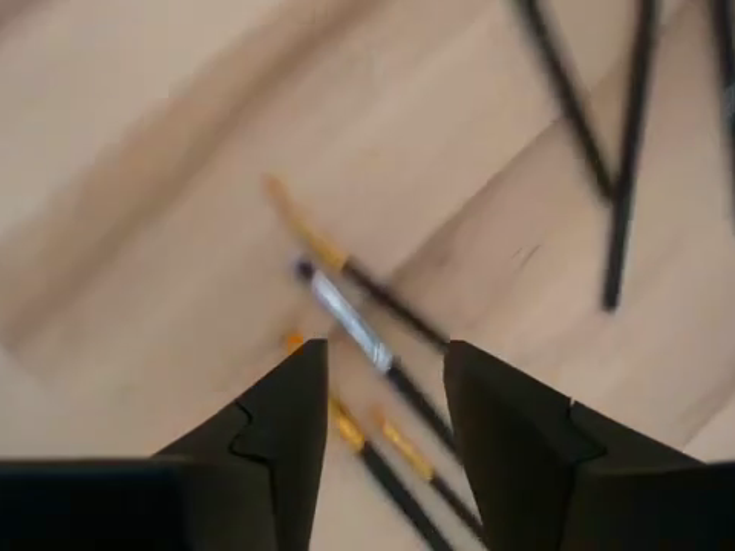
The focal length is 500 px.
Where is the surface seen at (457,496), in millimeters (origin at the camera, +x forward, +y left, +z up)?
(186, -33, -83)

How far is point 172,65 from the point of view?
0.156m

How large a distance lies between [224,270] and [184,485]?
133 millimetres

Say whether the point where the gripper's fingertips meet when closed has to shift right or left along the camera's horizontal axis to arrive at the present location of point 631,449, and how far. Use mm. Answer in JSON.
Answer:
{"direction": "right", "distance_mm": 27}

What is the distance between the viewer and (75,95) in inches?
5.89

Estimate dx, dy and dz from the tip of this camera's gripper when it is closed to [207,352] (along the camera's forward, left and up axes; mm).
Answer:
(53, 58, -6)

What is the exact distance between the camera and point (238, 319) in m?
0.165

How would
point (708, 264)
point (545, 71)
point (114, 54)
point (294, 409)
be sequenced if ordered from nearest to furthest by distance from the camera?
1. point (294, 409)
2. point (114, 54)
3. point (545, 71)
4. point (708, 264)

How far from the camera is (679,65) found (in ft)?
0.657

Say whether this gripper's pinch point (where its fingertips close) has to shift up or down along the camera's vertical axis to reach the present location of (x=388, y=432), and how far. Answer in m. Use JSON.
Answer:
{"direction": "down", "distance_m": 0.037}

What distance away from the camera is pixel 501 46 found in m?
0.182

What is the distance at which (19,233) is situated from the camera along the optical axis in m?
0.148

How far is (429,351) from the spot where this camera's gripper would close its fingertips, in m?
0.073

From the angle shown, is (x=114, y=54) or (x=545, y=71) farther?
(x=545, y=71)

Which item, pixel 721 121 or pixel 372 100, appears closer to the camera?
pixel 372 100

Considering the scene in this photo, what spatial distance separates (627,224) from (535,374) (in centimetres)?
6.8

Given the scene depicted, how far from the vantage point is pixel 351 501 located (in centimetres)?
17.7

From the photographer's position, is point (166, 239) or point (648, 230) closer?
point (166, 239)

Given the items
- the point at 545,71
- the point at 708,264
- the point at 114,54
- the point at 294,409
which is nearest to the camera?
the point at 294,409

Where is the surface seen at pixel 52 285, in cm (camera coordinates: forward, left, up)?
(15.1, 9.9, -0.3)

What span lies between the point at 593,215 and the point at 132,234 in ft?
0.548

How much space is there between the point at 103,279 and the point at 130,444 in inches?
2.17

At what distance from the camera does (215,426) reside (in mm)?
67

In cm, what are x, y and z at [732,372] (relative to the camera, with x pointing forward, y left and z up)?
(21.4, -15.3, -4.1)

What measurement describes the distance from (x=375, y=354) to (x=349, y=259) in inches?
1.35

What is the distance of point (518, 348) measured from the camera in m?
0.190

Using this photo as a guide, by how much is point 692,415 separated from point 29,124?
0.268 m
